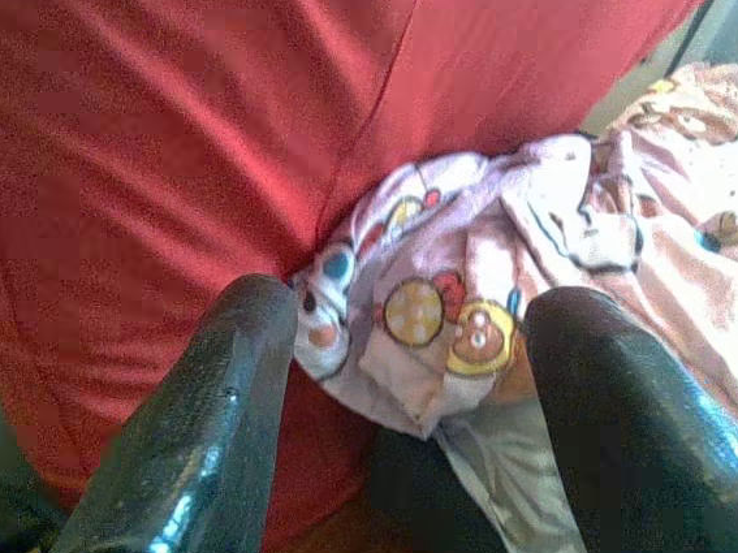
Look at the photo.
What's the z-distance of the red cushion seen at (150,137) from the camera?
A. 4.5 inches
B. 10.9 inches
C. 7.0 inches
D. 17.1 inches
B. 10.9 inches
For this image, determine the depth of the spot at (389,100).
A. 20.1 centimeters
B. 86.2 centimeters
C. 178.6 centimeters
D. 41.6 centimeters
D. 41.6 centimeters
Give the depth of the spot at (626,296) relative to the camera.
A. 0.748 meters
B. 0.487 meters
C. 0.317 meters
B. 0.487 meters
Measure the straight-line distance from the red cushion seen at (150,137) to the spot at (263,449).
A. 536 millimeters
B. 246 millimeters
B. 246 millimeters
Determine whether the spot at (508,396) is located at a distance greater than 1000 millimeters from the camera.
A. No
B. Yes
A. No
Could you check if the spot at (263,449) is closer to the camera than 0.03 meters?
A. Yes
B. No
B. No
